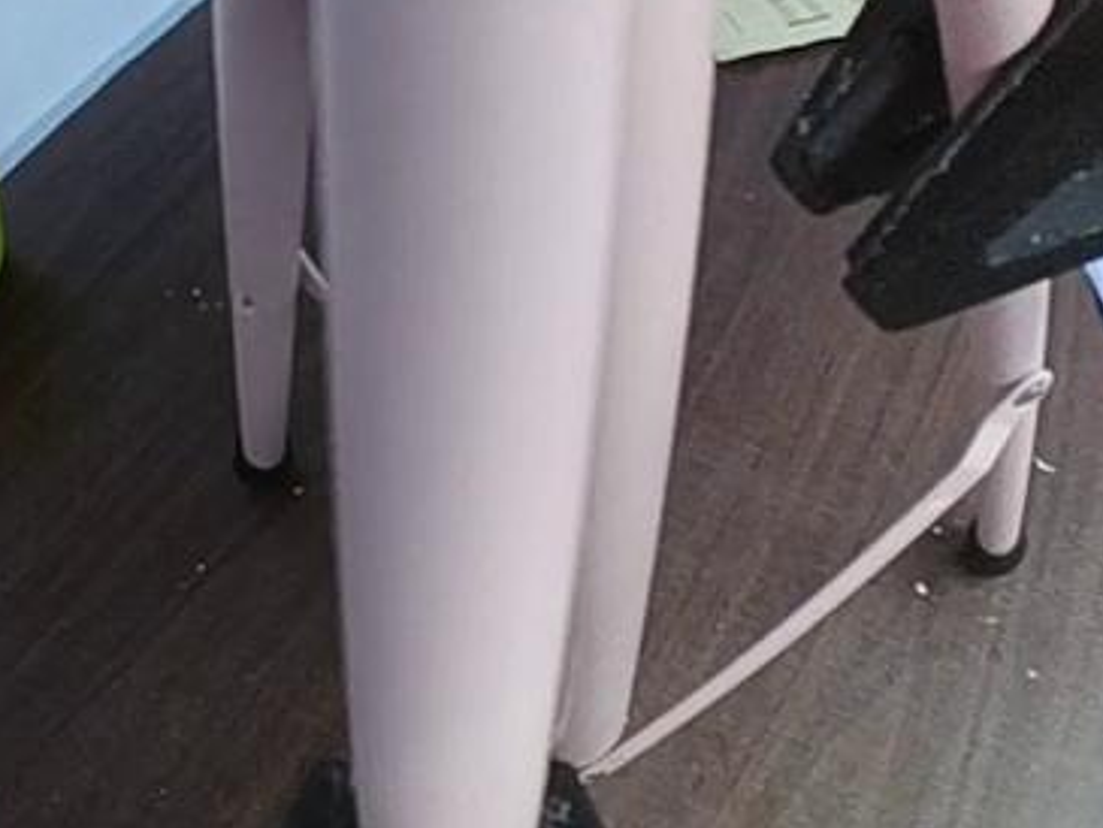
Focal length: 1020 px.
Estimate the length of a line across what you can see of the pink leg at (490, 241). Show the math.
Actual size ≈ 1.4 cm
Edge pixels: (327, 241), (608, 241)
Apparent size = 608 - 327 = 281 px
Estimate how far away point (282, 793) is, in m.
0.265
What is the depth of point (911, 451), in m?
0.308
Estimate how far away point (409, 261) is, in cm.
4.7
